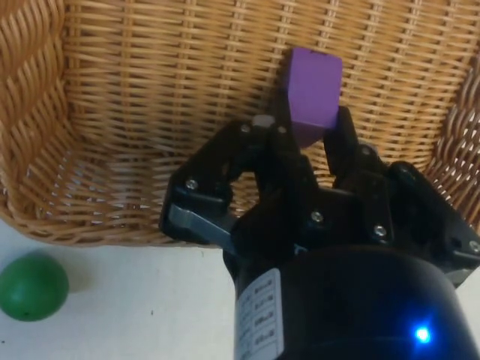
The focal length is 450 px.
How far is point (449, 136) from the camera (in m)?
0.296
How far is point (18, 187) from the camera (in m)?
0.221
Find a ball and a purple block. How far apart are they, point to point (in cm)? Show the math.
Ball: pixel (32, 286), depth ≈ 28.7 cm
Purple block: pixel (310, 94), depth ≈ 23.3 cm
Difference in the image plane ≈ 19.9 cm
Depth difference = 28.7 − 23.3 = 5.4 cm
Total distance = √(difference in the image plane² + depth difference²) = √(19.9² + 5.4²) = 20.6 cm
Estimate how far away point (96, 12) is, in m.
0.226
